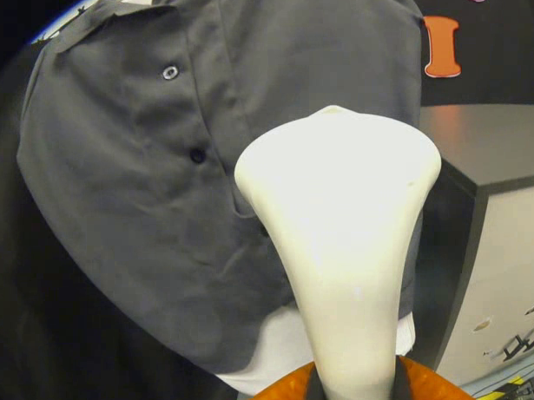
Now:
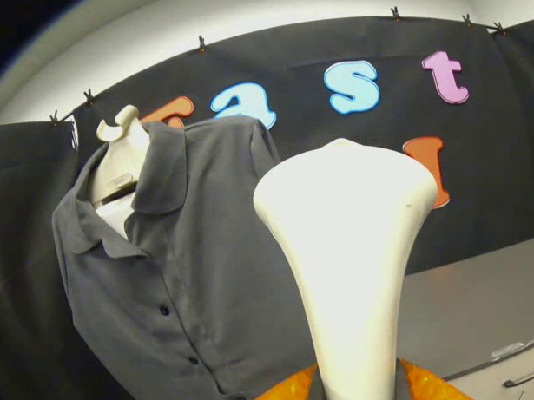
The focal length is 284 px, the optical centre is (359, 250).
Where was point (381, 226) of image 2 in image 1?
moved
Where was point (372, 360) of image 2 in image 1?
moved
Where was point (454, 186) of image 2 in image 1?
[467, 60]
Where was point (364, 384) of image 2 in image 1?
moved
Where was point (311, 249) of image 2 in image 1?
moved
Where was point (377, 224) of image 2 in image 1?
moved
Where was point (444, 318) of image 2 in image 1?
[519, 139]
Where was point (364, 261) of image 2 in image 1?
moved
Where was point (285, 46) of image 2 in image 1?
out of view
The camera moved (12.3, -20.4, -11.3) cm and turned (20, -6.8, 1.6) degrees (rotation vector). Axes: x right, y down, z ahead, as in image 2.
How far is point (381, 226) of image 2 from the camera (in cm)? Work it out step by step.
In image 1: it moved, so can't triangulate
Estimated depth ≈ 11.9 cm
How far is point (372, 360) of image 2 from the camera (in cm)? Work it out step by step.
In image 1: it moved, so can't triangulate
Estimated depth ≈ 11.5 cm
